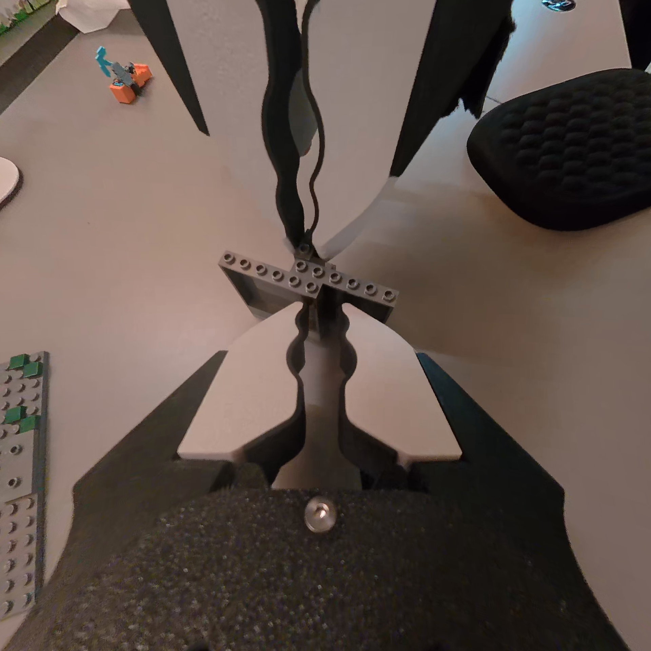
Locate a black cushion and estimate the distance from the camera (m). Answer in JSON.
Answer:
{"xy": [563, 148], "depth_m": 0.202}

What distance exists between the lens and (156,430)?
0.067 m

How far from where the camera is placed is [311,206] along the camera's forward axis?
206 mm

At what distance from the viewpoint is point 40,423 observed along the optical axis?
0.156m

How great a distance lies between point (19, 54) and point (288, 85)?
0.428 m

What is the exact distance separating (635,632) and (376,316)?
18.3cm

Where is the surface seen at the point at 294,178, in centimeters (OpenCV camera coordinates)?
(-1.2, -5.6, 10.4)

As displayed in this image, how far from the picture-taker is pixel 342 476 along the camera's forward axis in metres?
0.147

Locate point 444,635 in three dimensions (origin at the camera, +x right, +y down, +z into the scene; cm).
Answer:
(1.6, 4.2, 3.7)

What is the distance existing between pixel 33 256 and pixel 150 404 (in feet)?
0.493

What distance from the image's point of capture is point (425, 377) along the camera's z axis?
85mm

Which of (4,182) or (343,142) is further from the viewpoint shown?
(4,182)

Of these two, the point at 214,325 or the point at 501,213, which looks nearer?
the point at 214,325

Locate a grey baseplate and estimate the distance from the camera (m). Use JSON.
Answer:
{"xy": [21, 493], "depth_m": 0.140}

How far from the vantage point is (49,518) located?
5.57 inches

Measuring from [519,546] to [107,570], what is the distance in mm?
69

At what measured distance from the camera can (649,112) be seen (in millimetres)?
213

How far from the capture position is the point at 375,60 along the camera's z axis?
0.205 ft
